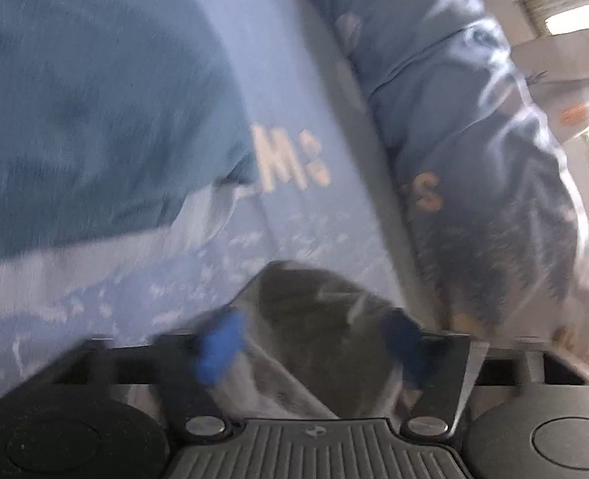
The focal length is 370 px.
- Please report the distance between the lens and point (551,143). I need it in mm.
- 518 millimetres
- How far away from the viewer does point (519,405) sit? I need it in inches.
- 2.4 inches
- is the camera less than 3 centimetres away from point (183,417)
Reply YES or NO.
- NO
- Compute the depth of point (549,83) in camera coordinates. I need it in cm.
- 84.2 centimetres
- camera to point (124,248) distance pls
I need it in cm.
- 12.8 centimetres
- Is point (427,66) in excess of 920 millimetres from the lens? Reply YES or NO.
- NO
